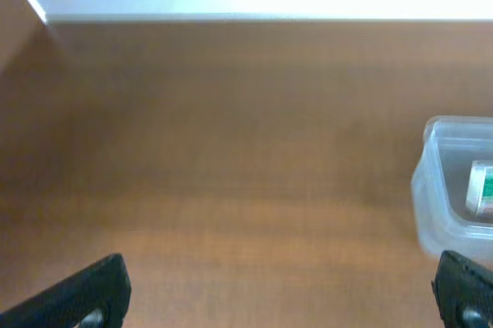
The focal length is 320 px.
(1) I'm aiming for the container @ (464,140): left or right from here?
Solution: From what I can see, right.
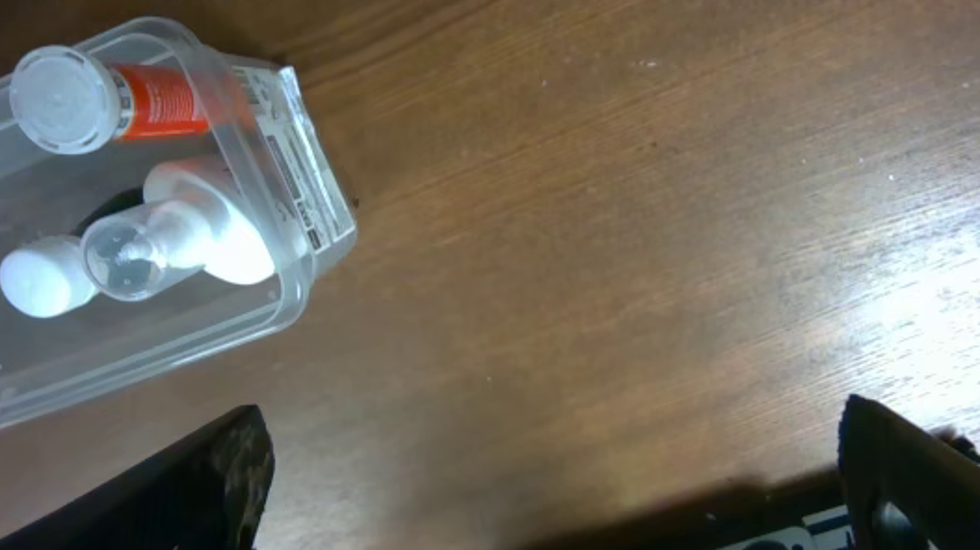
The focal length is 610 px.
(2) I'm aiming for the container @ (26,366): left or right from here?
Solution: From what I can see, left.
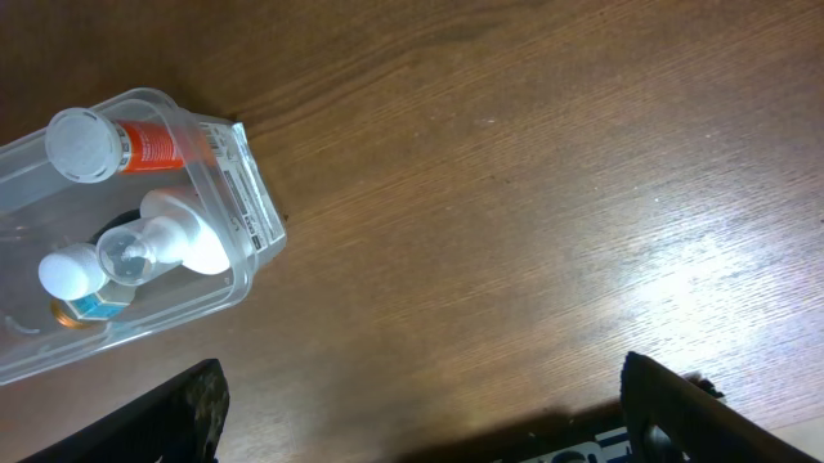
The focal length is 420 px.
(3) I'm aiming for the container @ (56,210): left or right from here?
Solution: From what I can see, left.
